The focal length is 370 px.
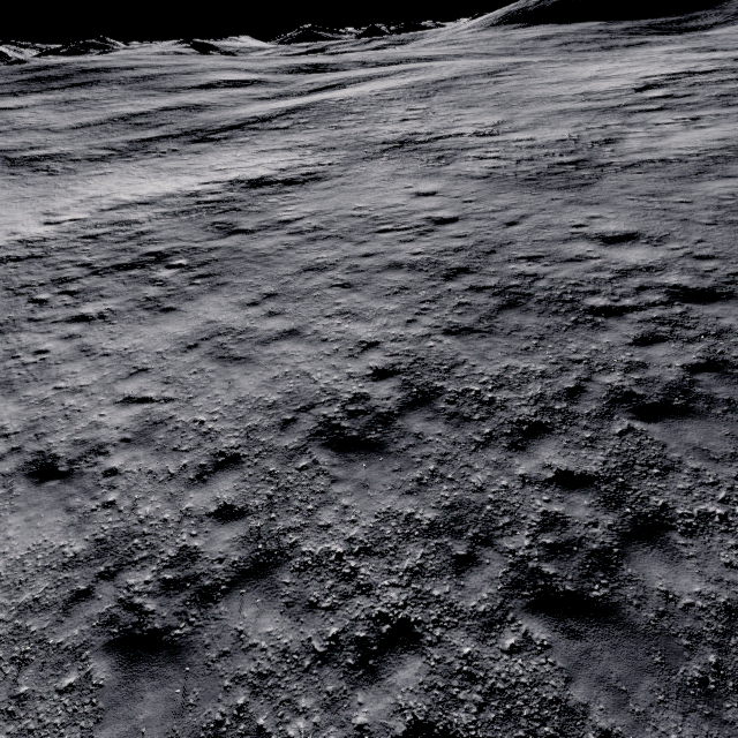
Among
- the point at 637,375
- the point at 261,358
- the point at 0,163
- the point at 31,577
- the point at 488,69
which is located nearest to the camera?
the point at 31,577

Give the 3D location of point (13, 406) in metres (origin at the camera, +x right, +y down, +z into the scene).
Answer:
(-8.41, 0.89, 8.72)

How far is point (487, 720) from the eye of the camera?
4.33 meters

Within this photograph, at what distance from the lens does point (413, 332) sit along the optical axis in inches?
366

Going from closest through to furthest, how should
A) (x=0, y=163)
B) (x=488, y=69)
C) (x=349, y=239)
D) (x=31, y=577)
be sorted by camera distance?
(x=31, y=577) → (x=349, y=239) → (x=0, y=163) → (x=488, y=69)

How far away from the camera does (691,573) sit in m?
5.11

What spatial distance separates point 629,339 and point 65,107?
7144cm

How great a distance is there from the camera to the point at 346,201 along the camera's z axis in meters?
16.8

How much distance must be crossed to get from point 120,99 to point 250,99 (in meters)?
21.0

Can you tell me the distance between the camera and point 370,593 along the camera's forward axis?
17.5ft

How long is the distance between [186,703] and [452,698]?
10.9ft

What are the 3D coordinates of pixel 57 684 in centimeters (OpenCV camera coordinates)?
(-411, 416, 487)

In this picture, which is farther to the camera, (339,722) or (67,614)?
(67,614)

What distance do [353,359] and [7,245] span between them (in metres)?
18.9

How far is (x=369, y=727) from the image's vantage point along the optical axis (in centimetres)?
437

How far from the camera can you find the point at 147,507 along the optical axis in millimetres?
6508

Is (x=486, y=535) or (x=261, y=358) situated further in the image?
(x=261, y=358)

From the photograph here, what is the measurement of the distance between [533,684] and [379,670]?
6.17 feet

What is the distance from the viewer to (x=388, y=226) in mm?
14047

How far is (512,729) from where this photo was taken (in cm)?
427

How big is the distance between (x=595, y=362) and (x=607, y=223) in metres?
6.58

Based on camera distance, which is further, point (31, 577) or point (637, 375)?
point (637, 375)

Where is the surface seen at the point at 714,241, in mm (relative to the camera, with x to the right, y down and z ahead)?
(9645, -3558, 10305)
